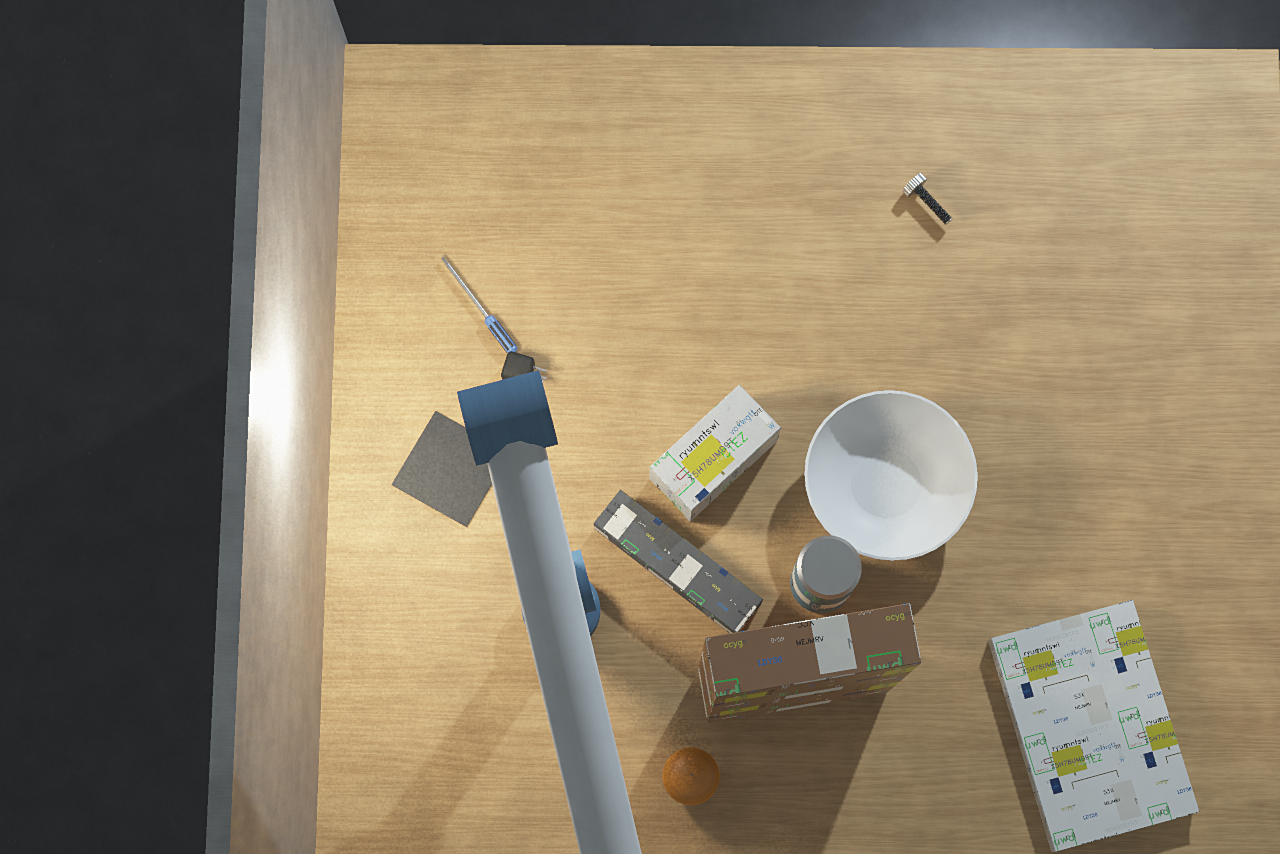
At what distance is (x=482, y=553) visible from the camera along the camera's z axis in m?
2.439

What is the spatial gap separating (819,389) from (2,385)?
148.9cm

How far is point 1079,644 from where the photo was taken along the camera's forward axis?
2395 mm

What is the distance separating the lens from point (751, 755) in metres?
2.394

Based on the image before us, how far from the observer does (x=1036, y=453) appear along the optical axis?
2.459 metres

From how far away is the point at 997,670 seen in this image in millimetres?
2408

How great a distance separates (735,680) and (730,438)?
1.201 feet

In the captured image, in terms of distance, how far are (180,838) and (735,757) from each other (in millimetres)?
1194

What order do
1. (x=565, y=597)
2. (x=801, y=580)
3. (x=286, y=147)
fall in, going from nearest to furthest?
(x=565, y=597) < (x=286, y=147) < (x=801, y=580)

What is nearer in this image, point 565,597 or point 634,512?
point 565,597

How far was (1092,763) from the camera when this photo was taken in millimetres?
2370

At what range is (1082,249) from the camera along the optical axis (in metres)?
2.505

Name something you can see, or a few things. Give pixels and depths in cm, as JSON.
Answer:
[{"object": "tile", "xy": [445, 471], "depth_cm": 245.4}, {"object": "bolt", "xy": [926, 197], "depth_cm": 249.9}]

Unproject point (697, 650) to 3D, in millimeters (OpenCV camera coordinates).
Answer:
(61, 238, 2417)

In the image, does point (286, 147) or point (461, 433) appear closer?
point (286, 147)

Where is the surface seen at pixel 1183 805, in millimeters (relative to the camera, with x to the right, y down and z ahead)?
(565, 393, 2361)

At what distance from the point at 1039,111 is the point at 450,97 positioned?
2.162 feet

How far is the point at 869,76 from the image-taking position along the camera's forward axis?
2547 millimetres
